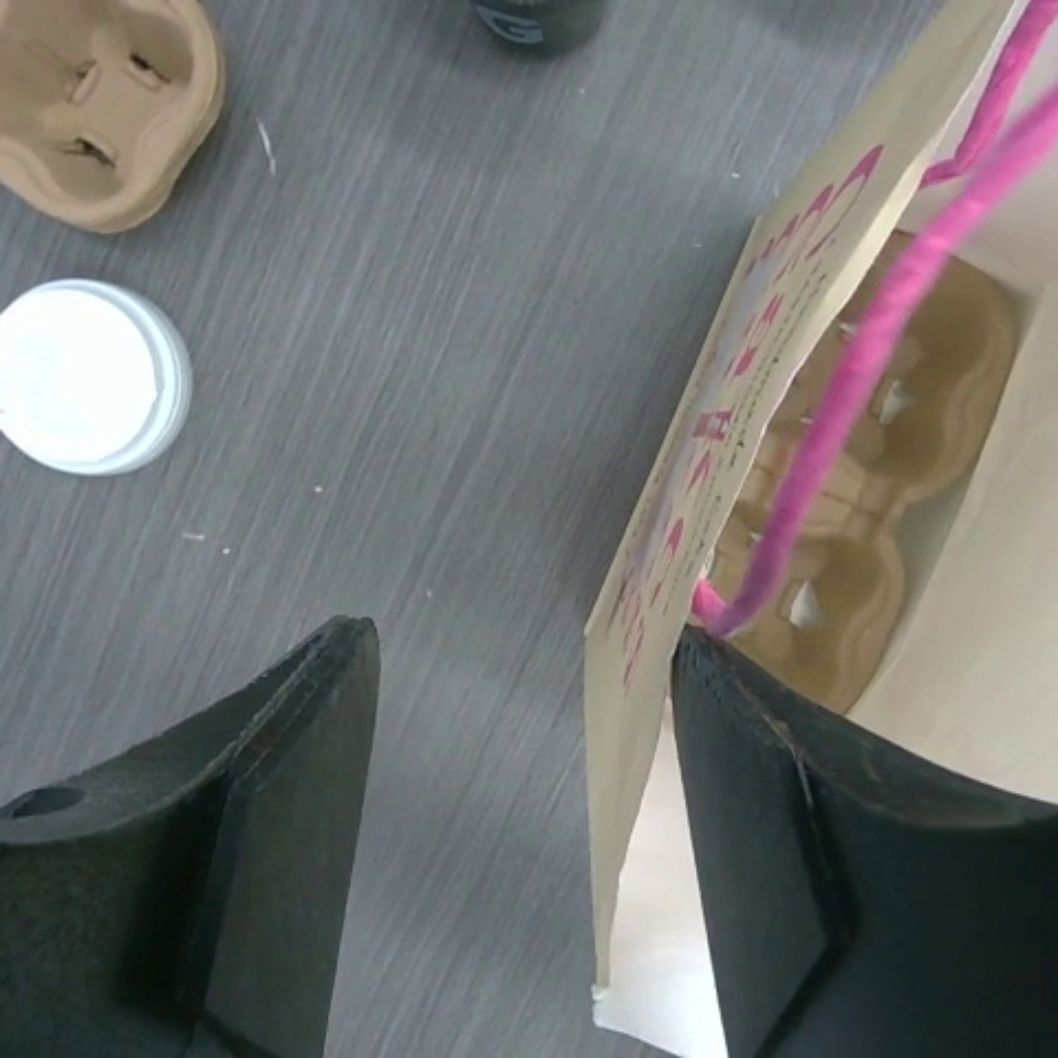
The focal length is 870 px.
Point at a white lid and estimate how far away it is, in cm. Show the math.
Position in the image: (82, 364)
Opposite edges: (83, 281), (83, 472)
Apparent span = 472 − 281 = 191 px
Real span ≈ 8.7 cm
Distance from the camera = focal length × real span ÷ apparent span = 870 × 8.7 ÷ 191 = 39.6 cm
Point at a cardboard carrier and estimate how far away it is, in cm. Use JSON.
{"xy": [82, 100], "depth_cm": 38.1}
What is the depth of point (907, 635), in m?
0.365
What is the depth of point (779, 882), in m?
0.086
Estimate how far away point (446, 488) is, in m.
0.411
